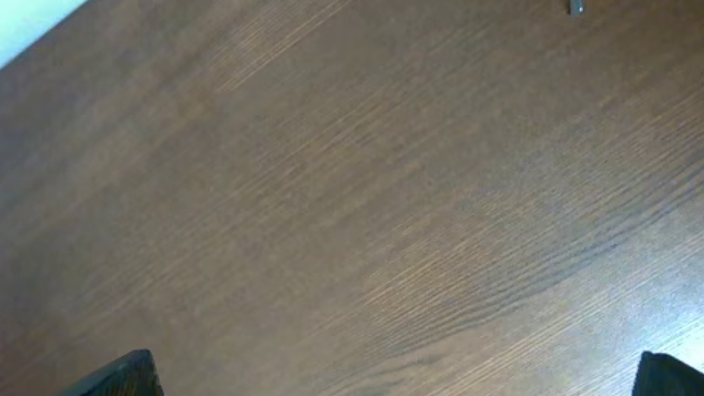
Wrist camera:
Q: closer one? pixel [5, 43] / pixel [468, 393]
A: pixel [468, 393]
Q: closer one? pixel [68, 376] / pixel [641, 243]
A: pixel [641, 243]
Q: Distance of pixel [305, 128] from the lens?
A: 41.1 cm
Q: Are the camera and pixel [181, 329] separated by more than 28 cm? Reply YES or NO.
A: YES
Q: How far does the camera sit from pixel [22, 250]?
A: 47.2 cm
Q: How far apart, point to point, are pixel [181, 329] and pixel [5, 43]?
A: 29.3 cm
